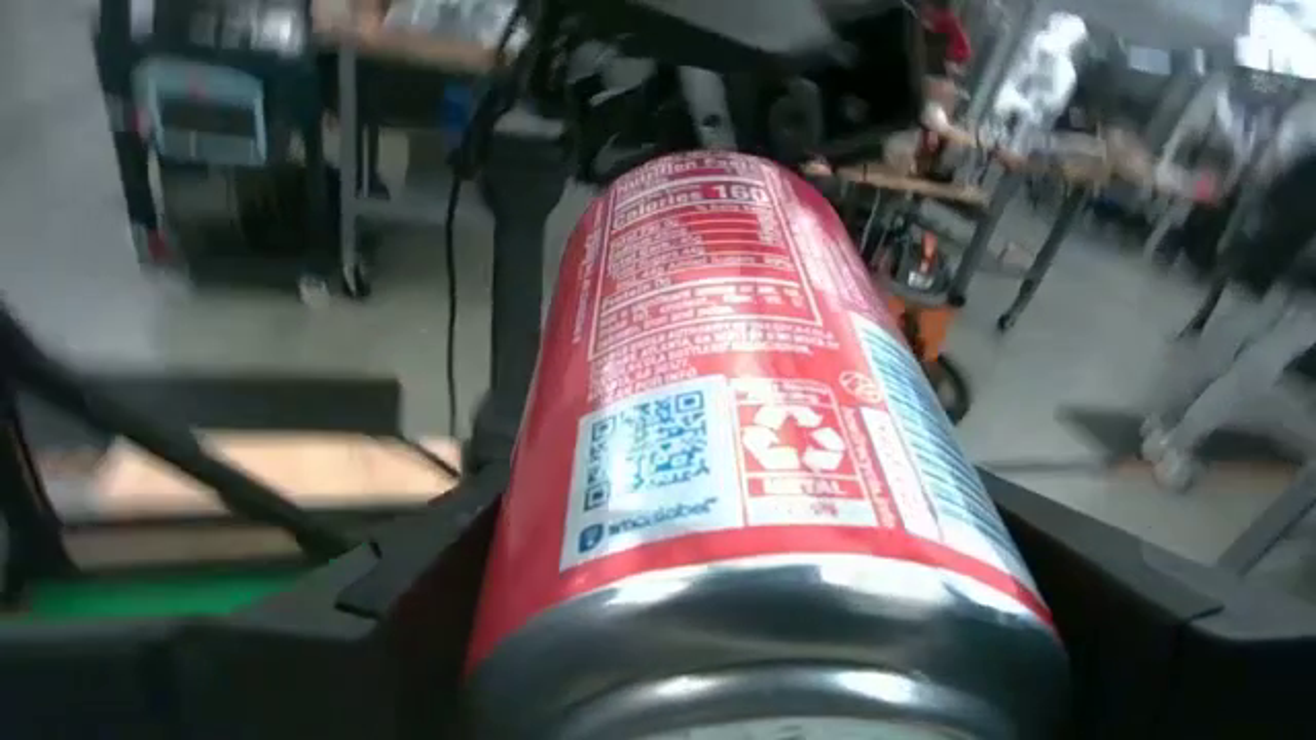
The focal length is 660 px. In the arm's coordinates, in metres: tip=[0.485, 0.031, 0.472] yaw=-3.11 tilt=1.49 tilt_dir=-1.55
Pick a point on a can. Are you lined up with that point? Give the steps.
Can: pixel (761, 584)
Going straight down, the gripper lands at: (724, 485)
Offset right in the image ≈ -0.004 m
Offset up in the image ≈ -0.046 m
Image right, in the arm's axes = (cos(yaw), sin(yaw)) = (cos(-3.11), sin(-3.11)) = (-1.000, -0.032)
Image up, in the arm's axes = (-sin(yaw), cos(yaw)) = (0.032, -1.000)
Move = offset right × image right + offset up × image up = -0.004 × (-1.000, -0.032) + (-0.046) × (0.032, -1.000) = (0.003, 0.046) m
Target = tip + move = (0.485, 0.031) + (0.003, 0.046) = (0.488, 0.077) m
Length of the move = √(0.003² + 0.046²) = 0.046 m
Lined up (within 0.02 m)? 0.046 ≥ 0.02, so no
